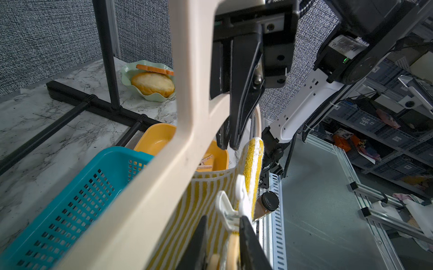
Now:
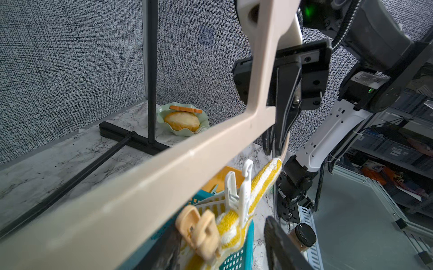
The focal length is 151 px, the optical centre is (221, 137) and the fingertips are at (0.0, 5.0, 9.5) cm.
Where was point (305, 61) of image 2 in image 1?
[267, 29]
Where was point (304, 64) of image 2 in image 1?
[267, 34]
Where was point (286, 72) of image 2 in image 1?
[242, 46]
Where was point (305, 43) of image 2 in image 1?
[268, 4]
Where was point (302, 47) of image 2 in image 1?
[264, 9]
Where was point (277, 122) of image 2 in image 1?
[231, 113]
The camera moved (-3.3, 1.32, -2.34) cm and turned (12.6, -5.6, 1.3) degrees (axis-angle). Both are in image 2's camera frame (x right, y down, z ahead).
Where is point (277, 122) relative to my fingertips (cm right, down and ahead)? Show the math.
In image 1: (231, 113)
Lens distortion: small
Corrected for the turn = (231, 113) rotated by (-12.6, 5.6, -1.3) degrees = (246, 146)
Parallax in x = 246 - 277 = -31 px
Pixels from centre = 246 - 221 = 25 px
Depth = (focal length * move right - pixels from centre * move ahead) / parallax = (151 * (-3.3) - 25 * (-2.34)) / (-31) = (-498.3 - (-58.5)) / (-31) = -439.8 / (-31) = 14.2 cm
Right of the camera = (x - centre x) * depth / focal length = (277 - 221) * 14.2 / 151 = 5.3 cm
Down from the camera = (y - centre y) * depth / focal length = (122 - 137) * 14.2 / 151 = -1.4 cm
From the fingertips = (right, down, depth) - fingertips = (5.3, -1.4, 14.2) - (0.0, 5.0, 9.5) = (5.3, -6.4, 4.7) cm
Between the fingers? no
